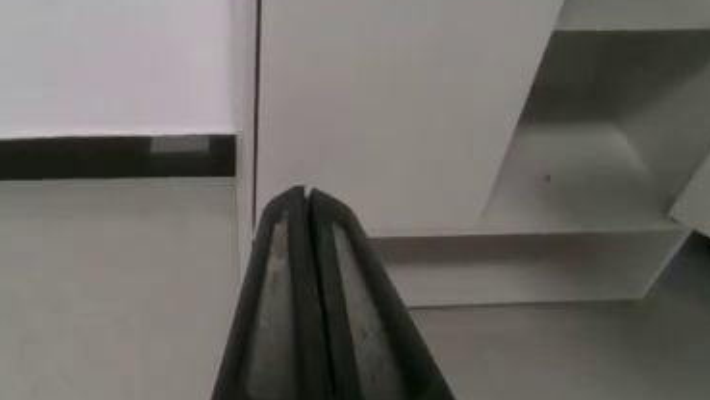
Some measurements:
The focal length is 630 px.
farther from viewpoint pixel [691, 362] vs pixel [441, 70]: pixel [691, 362]
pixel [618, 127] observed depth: 79.6 cm
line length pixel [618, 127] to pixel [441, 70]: 35.4 cm
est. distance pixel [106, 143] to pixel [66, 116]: 6.1 cm
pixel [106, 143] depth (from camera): 78.7 cm
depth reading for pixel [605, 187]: 72.5 cm
